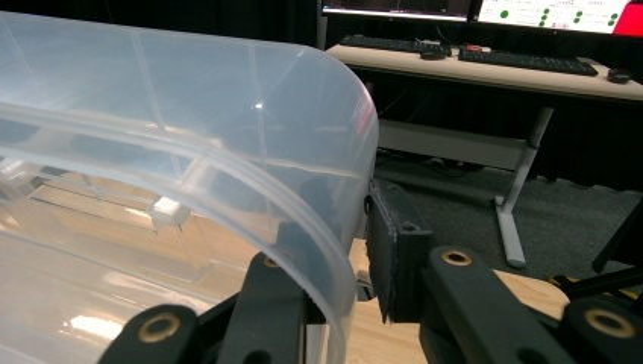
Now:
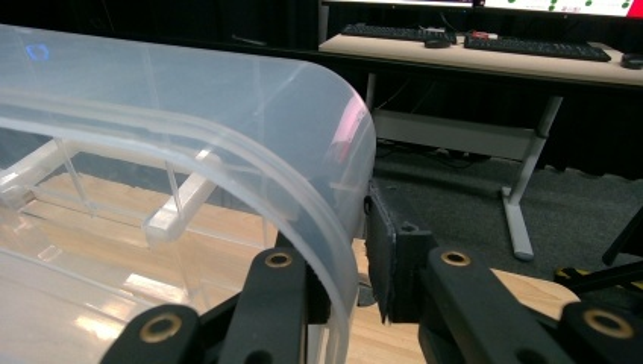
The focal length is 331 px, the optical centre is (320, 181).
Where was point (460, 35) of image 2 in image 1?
[454, 48]
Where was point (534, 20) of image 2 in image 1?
[525, 35]
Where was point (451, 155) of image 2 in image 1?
[445, 164]
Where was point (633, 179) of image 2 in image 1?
[620, 190]
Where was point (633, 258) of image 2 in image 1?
[621, 266]
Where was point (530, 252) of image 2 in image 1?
[522, 260]
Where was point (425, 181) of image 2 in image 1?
[420, 189]
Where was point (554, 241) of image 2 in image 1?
[545, 250]
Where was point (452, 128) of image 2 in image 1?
[447, 137]
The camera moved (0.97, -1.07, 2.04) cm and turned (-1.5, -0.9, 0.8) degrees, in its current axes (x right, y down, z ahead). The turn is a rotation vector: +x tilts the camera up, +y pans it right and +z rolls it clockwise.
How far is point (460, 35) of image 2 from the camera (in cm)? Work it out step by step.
Same point in image 1: (454, 48)
Lens distortion: small
Corrected for the turn = (454, 48) rotated by (1.5, 0.9, -0.8) degrees = (460, 35)
Disparity in x = 460 - 460 = 0 px, too small to triangulate
Estimated depth: about 130.7 cm
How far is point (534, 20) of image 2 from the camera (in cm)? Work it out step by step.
Same point in image 1: (525, 35)
Lens distortion: small
Corrected for the turn = (525, 35) rotated by (1.5, 0.9, -0.8) degrees = (533, 20)
Disparity in x = 533 - 534 = -1 px, too small to triangulate
Estimated depth: about 126.9 cm
